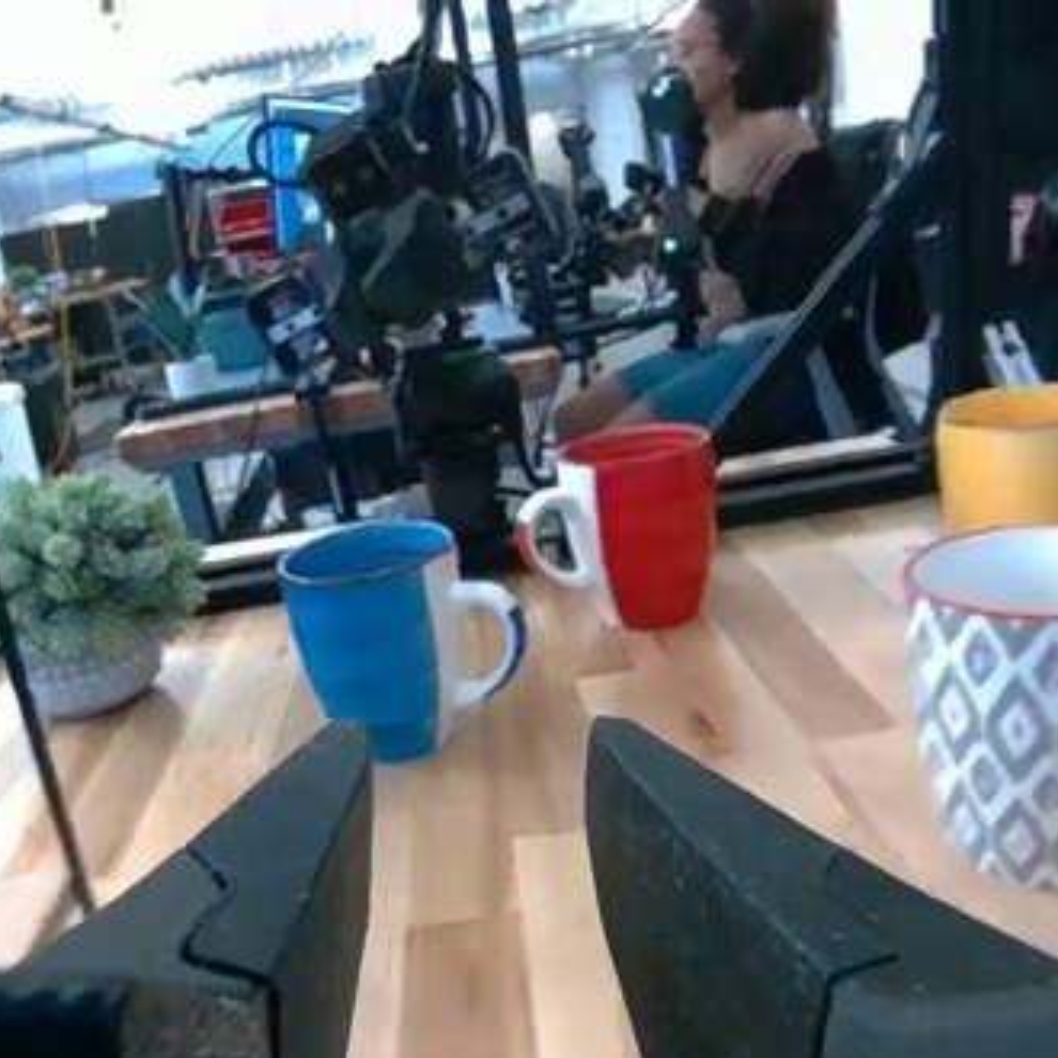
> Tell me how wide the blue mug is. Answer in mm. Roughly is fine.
115
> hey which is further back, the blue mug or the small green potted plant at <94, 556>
small green potted plant
